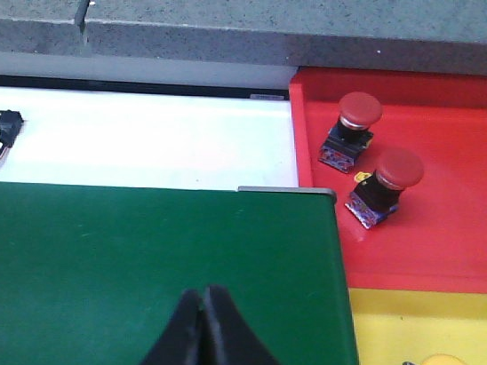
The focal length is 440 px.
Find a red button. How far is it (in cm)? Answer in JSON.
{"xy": [361, 108], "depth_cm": 38.5}
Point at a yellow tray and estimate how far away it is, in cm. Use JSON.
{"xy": [401, 326], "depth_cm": 36.1}
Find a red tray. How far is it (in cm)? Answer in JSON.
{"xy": [430, 246], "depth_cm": 39.8}
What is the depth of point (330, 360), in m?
0.28
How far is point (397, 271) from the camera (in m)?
0.39
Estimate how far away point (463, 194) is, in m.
0.43
